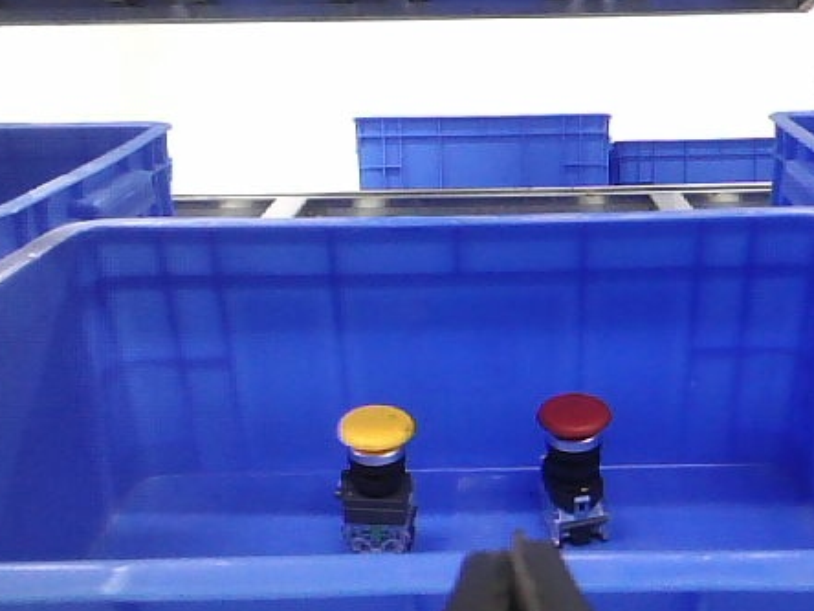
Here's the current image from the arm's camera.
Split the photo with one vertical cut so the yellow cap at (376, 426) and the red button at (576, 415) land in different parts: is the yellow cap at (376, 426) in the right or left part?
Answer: left
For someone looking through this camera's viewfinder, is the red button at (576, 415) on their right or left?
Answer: right
